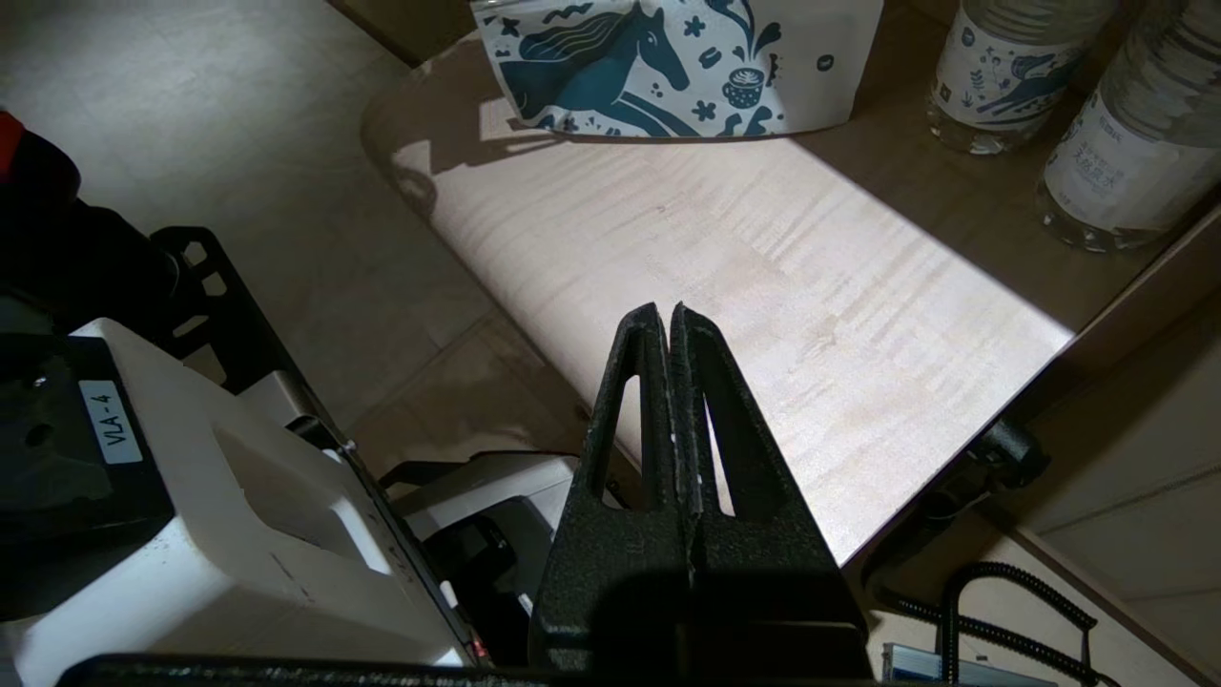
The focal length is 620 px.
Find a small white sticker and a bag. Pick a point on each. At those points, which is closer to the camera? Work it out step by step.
Small white sticker: at (103, 404), depth ≈ 21.4 cm
Bag: at (616, 68), depth ≈ 39.0 cm
Comparison: 21.4 < 39.0
Closer: small white sticker
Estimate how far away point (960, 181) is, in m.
0.370
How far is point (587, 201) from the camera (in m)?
0.404
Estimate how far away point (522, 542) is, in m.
0.837
